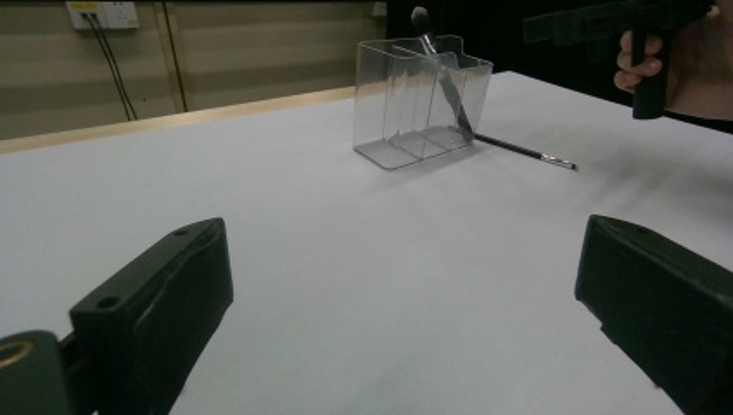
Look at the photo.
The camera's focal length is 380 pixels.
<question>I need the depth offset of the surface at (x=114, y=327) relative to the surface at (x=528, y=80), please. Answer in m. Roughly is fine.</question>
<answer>about -0.59 m</answer>
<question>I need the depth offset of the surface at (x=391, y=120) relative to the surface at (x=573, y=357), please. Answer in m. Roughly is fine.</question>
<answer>about 0.13 m</answer>
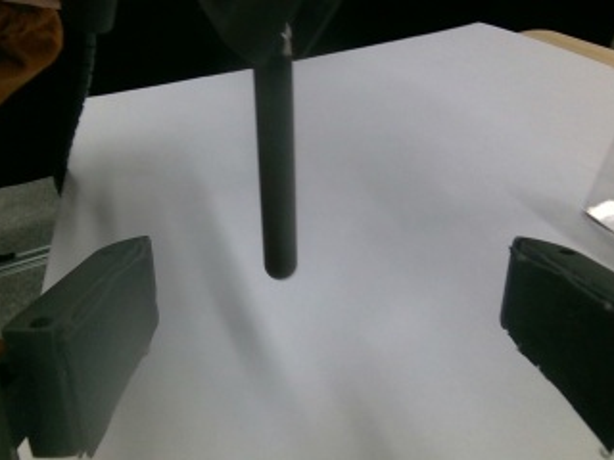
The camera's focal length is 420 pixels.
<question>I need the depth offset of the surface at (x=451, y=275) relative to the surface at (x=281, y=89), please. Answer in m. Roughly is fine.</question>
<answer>about 0.10 m</answer>
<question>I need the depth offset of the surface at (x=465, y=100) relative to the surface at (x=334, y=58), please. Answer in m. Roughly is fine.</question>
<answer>about -0.11 m</answer>
